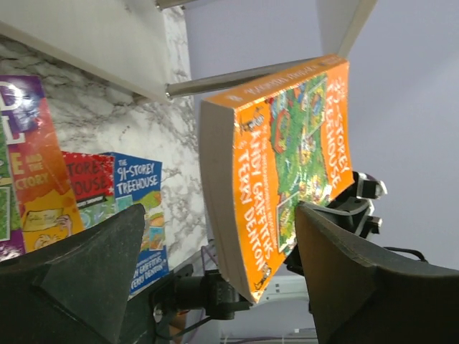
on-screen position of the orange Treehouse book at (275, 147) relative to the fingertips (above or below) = above
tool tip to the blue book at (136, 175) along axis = 7.8 in
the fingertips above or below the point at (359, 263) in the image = above
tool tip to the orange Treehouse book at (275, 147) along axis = 2.0 in
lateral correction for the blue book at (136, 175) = left
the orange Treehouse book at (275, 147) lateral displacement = 1.4 in to the right
